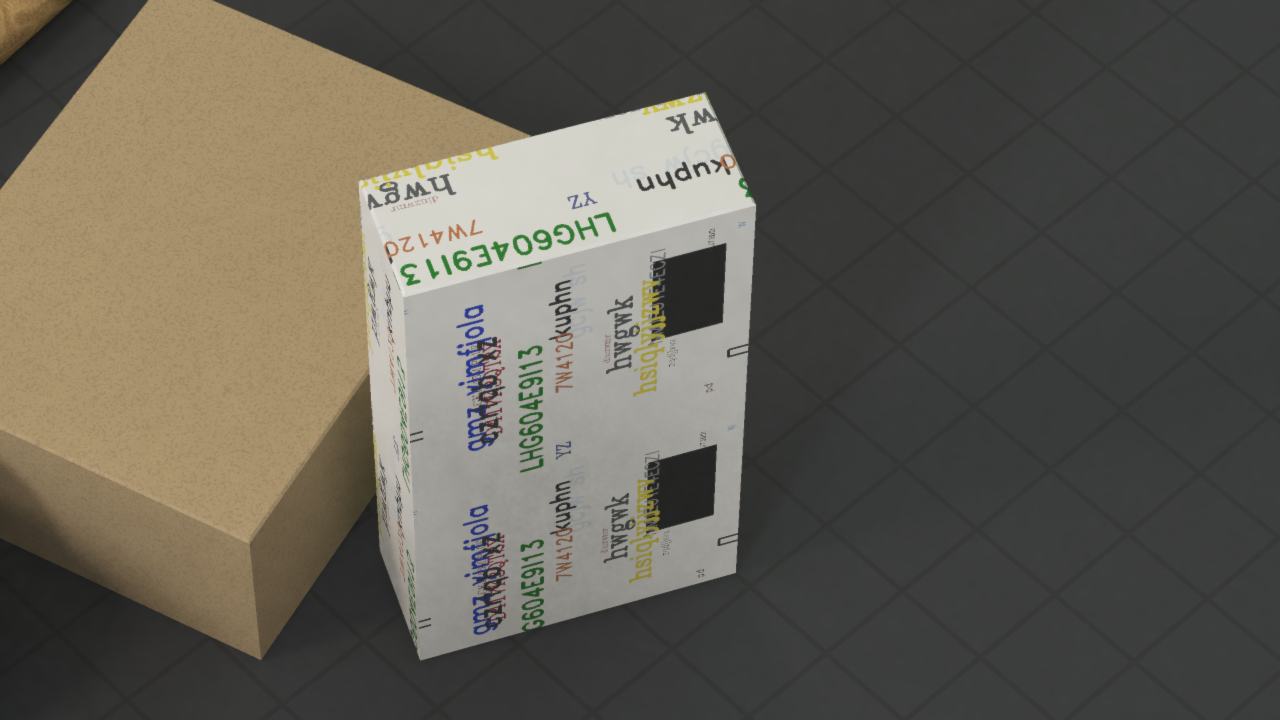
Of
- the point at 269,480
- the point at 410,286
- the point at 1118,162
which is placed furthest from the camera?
the point at 1118,162

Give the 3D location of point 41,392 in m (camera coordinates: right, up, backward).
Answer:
(-0.169, -0.009, -1.303)

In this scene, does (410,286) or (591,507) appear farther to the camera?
(591,507)

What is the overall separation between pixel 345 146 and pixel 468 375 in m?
0.158

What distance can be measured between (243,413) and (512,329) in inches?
4.78

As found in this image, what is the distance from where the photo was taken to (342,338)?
131.5cm

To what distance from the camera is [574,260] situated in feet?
3.919

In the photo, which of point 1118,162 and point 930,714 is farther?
point 1118,162

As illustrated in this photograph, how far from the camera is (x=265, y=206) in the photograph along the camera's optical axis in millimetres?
1343

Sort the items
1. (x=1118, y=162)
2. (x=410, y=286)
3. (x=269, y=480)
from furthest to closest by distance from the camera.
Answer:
(x=1118, y=162), (x=269, y=480), (x=410, y=286)

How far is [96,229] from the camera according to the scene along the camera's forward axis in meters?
1.337

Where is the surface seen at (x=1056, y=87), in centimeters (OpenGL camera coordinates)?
(13.1, 8.6, -145.3)

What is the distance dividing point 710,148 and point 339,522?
19.4 centimetres

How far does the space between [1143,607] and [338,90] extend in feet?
0.926

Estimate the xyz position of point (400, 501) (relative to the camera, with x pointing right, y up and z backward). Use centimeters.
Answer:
(-6.7, -3.9, -128.1)

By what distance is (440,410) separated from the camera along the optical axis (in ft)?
4.029

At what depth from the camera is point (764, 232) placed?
1.418m

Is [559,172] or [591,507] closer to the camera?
[559,172]

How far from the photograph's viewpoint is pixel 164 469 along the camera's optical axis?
1288 mm

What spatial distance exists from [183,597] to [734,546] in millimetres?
159

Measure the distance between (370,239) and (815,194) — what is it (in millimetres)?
250

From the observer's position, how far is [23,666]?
52.04 inches

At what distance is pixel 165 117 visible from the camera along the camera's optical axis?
136.2cm
